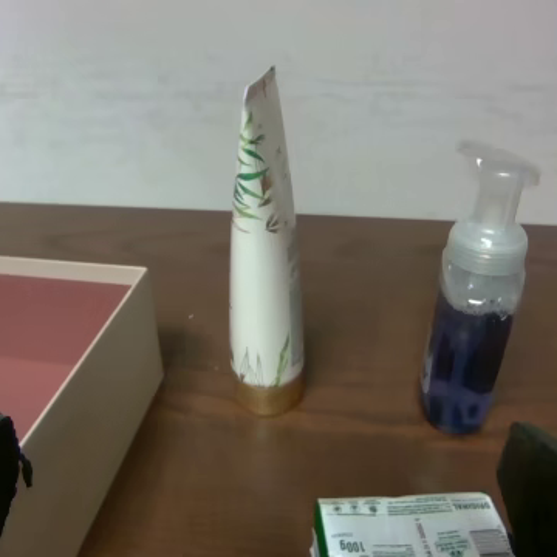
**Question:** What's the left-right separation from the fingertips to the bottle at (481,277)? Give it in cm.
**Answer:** Right by 12.0 centimeters.

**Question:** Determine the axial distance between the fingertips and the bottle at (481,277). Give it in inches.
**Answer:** ~6.7 inches.

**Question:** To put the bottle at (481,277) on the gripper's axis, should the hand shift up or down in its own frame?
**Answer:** Down.

